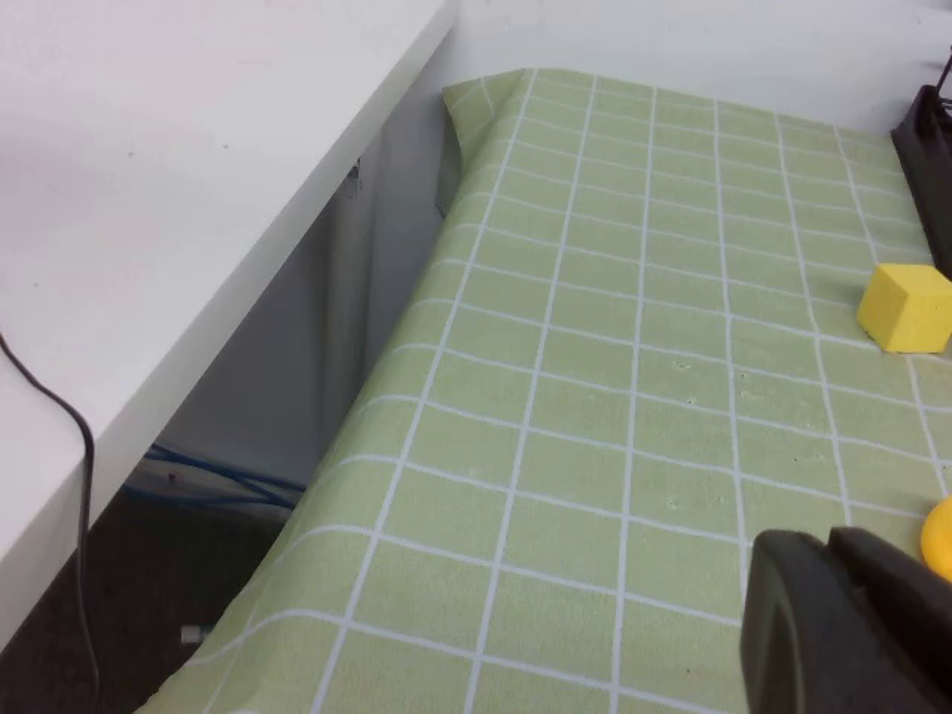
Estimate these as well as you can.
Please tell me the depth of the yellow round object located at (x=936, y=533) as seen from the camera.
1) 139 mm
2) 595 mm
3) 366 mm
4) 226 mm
3) 366 mm
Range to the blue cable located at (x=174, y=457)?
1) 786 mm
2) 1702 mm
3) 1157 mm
3) 1157 mm
